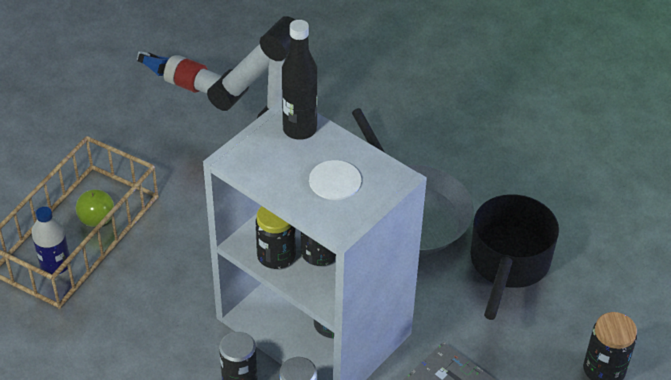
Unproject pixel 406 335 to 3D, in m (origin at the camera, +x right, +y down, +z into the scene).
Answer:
(0.136, 0.280, 2.487)

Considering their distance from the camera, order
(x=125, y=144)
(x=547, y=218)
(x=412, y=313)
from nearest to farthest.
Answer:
(x=412, y=313), (x=547, y=218), (x=125, y=144)

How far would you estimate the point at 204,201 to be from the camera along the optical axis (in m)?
2.731

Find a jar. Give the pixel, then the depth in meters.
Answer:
(610, 347), 2.343 meters

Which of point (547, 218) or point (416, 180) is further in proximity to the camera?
point (547, 218)

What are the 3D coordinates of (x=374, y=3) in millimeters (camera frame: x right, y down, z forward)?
(97, -459, 3184)

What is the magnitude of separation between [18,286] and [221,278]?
0.437 metres

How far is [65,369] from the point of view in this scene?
243.7 cm

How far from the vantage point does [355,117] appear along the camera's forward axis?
110.88 inches

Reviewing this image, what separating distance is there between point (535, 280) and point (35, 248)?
994mm

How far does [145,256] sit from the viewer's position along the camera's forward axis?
262.6cm

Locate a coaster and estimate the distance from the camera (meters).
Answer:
(335, 180), 2.168 meters

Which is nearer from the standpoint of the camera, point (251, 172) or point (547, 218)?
point (251, 172)

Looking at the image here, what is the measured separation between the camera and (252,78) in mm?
2634

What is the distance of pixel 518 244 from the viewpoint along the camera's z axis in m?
2.659

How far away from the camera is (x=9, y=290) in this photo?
2.562m

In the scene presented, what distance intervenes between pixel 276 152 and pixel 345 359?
1.286ft

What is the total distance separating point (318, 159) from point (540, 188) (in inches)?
29.01

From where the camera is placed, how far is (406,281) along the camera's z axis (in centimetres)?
234.5
